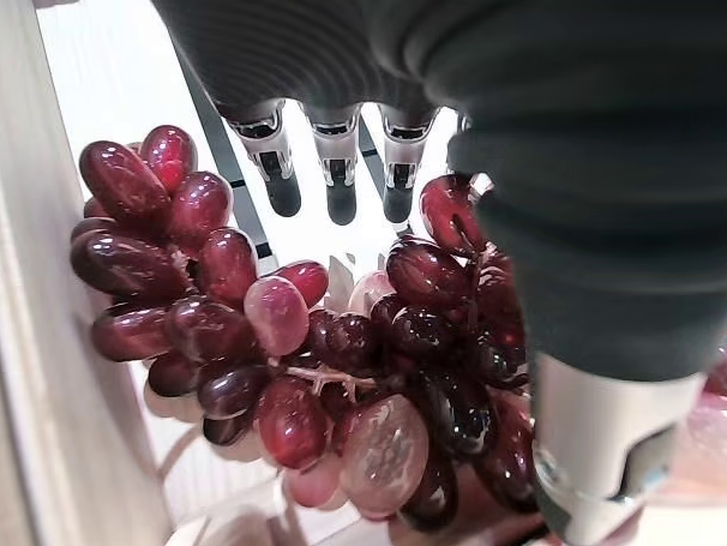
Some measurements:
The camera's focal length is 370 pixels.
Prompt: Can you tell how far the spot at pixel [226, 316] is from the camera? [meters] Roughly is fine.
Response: 0.13

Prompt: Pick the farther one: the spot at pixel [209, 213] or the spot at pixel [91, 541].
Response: spot at pixel [209, 213]

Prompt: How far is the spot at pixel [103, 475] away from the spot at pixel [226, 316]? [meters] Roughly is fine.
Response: 0.05

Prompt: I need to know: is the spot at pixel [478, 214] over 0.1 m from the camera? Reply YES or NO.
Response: NO

